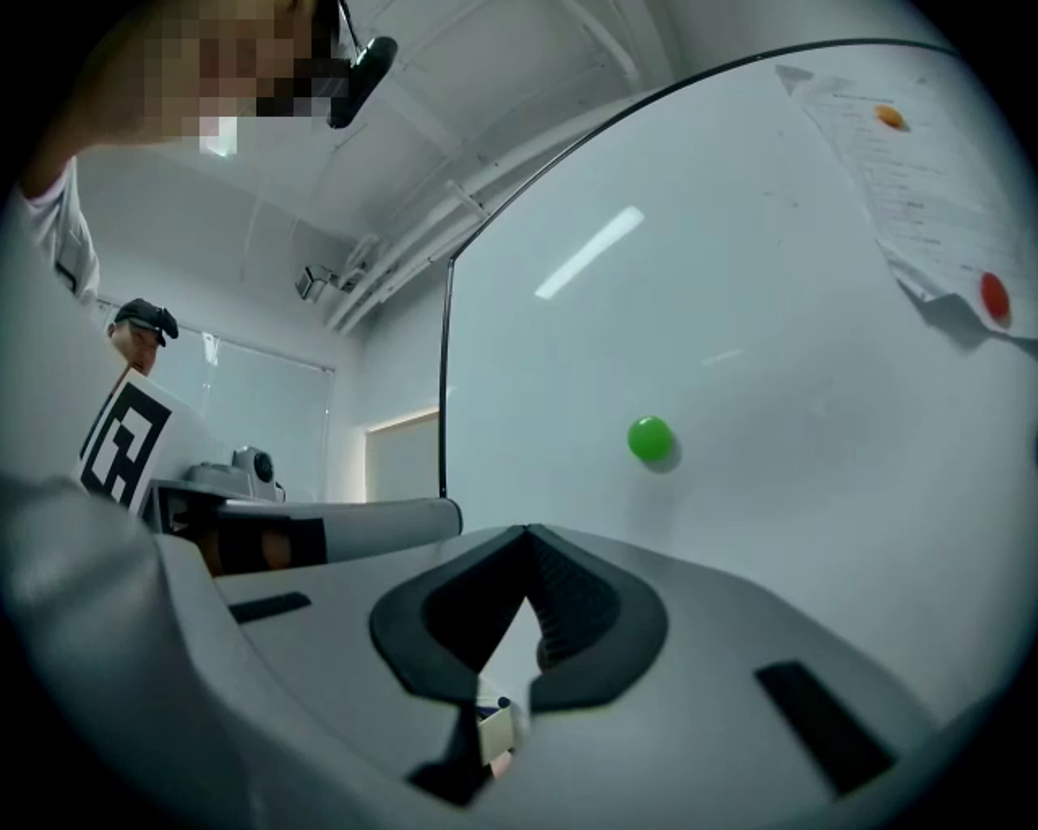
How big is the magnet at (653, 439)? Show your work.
True span ≈ 2.9 cm
Edge pixels: (628, 439), (672, 439)
Apparent span = 672 - 628 = 44 px
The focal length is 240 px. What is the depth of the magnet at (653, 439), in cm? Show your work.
Depth = focal length * true span / apparent span = 240 * 2.9 / 44 = 15.8 cm
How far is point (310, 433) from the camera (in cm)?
197.3
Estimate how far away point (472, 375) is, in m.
0.325
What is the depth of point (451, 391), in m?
0.360
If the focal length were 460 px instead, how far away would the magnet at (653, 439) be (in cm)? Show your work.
Depth = focal length * true span / apparent span = 460 * 2.9 / 44 = 30.3 cm
